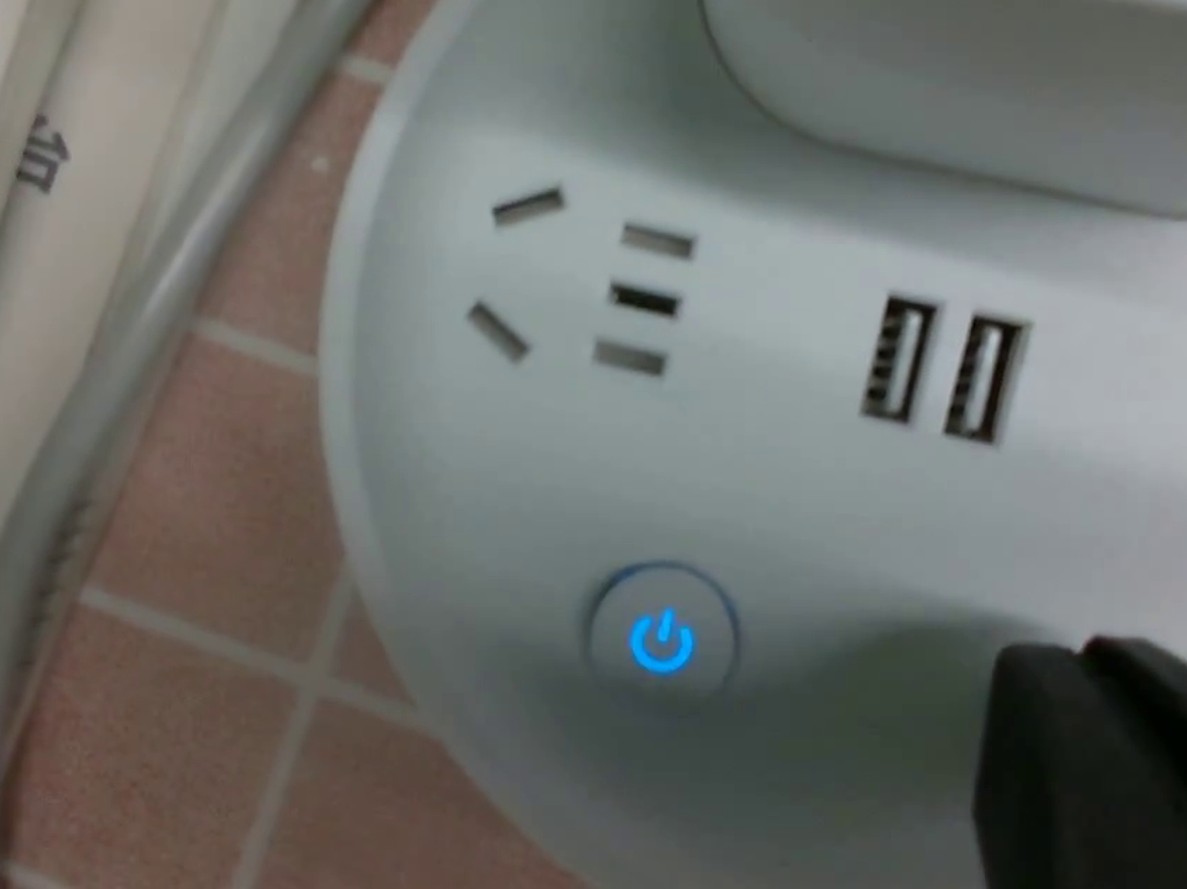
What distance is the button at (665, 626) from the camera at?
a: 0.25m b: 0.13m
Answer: b: 0.13m
